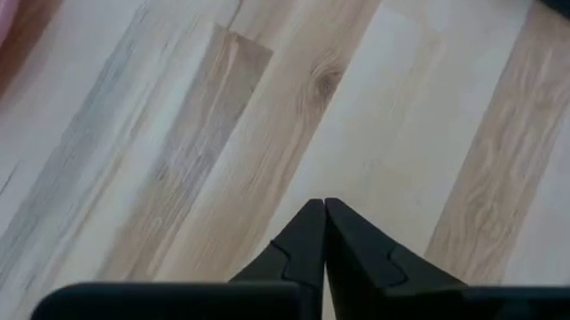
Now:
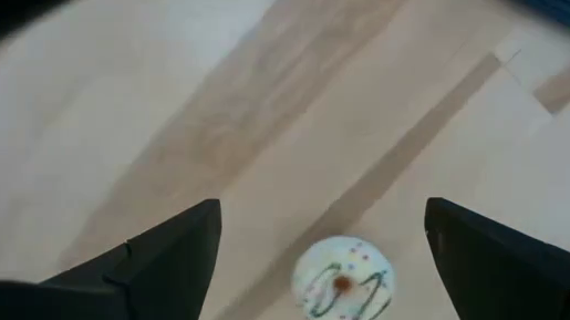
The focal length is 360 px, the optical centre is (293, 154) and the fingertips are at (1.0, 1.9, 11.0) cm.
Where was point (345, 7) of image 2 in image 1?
[542, 86]
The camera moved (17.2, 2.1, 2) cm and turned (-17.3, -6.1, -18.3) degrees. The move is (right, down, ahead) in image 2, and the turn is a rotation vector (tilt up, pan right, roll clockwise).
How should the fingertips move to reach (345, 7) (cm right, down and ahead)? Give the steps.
In image 1: (542, 86)
Lens distortion: small
Without the rotation = (542, 86) rotated by (17.3, 6.1, 18.3) degrees = (655, 60)
Disparity in x = 655 - 345 = 310 px
Pixels from centre = 655 - 293 = 362 px
Depth = (focal length · move right - pixels from centre · move ahead) / disparity = (360 · 17.2 - 362 · 2) / 310 = (6192 - 724) / 310 = 5468 / 310 = 17.6 cm
Right of the camera = (x - centre x) · depth / focal length = (345 - 293) · 17.6 / 360 = 2.5 cm
Down from the camera = (y - centre y) · depth / focal length = (7 - 154) · 17.6 / 360 = -7.2 cm
Offset = (right, down, depth) - fingertips = (2.5, -7.2, 17.6) - (1.0, 1.9, 11.0) = (1.5, -9.1, 6.6) cm
Would closing now pinch that exact spot? no
